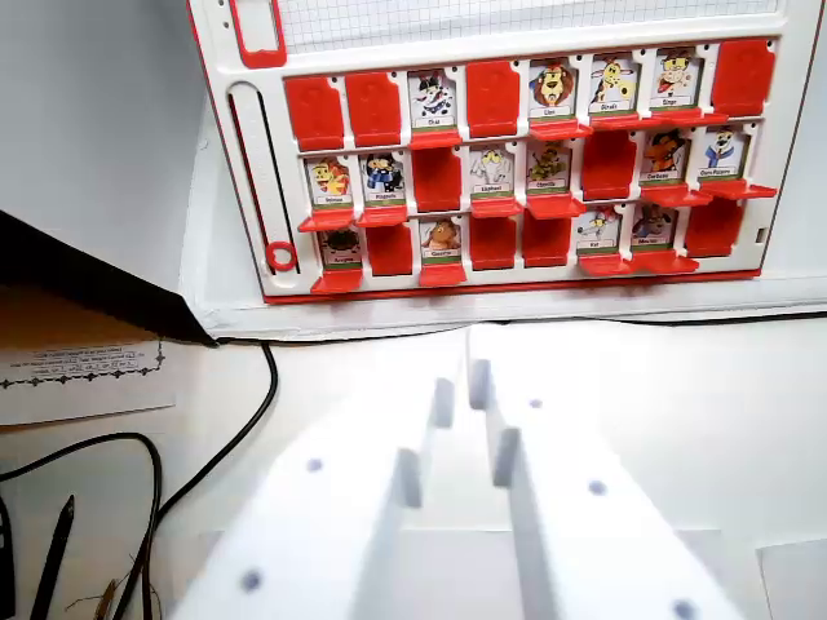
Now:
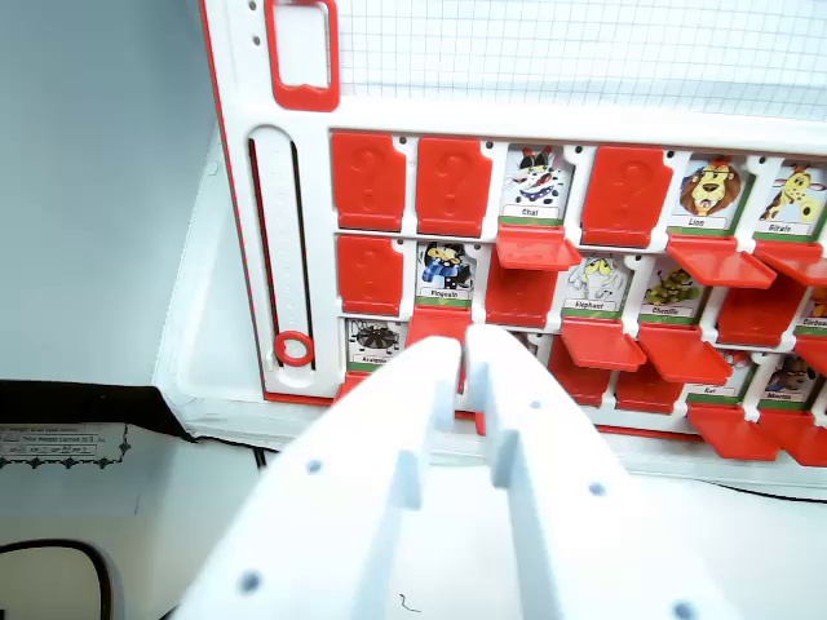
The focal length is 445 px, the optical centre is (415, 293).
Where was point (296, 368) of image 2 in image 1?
[285, 273]
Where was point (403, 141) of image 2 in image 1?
[335, 80]
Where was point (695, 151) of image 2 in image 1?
[531, 58]
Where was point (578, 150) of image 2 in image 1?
[454, 70]
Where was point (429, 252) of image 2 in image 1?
[369, 164]
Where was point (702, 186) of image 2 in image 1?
[546, 85]
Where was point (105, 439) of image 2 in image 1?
[144, 354]
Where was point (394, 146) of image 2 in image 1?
[329, 84]
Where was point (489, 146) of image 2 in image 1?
[393, 75]
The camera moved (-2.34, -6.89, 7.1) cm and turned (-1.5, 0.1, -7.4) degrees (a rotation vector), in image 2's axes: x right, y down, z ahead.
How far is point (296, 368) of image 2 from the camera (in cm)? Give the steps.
Same point in image 1: (285, 273)
Lens distortion: small
Without the rotation = (285, 273) rotated by (1.5, -0.1, 7.4) degrees = (288, 245)
Shift in y = 245 - 368 = -123 px
Pixels from centre = 245 - 293 = -48 px
Depth = (focal length * move down - pixels from centre * move ahead) / shift = (445 * (-6.89) - (-48) * 7.1) / (-123) = (-3066.05 - (-340.8)) / (-123) = -2725.25 / (-123) = 22.2 cm
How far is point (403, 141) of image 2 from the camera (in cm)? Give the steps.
Same point in image 1: (335, 80)
Lens distortion: small
Without the rotation = (335, 80) rotated by (1.5, -0.1, 7.4) degrees = (362, 57)
Shift in y = 57 - 141 = -84 px
Pixels from centre = 57 - 293 = -236 px
Depth = (focal length * move down - pixels from centre * move ahead) / shift = (445 * (-6.89) - (-236) * 7.1) / (-84) = (-3066.05 - (-1675.6)) / (-84) = -1390.45 / (-84) = 16.6 cm
